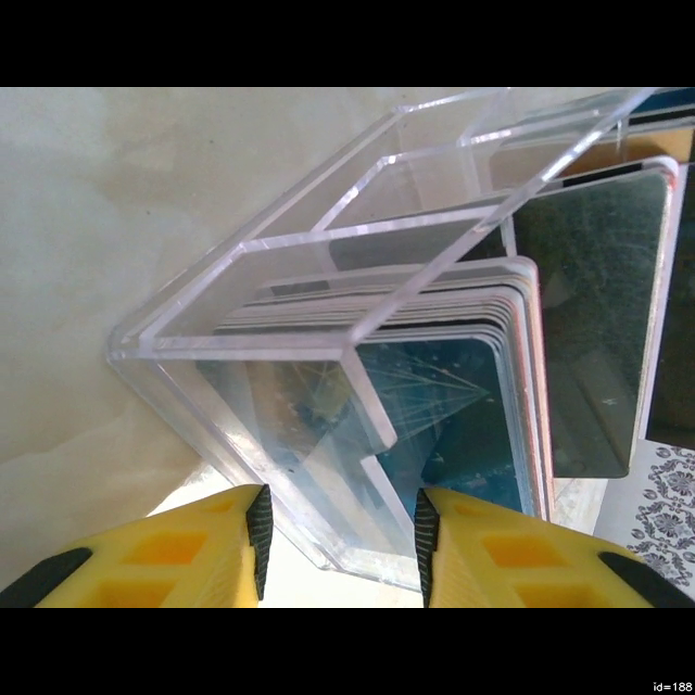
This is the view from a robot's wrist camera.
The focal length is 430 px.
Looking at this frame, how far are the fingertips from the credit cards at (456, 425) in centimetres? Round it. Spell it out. Four centimetres
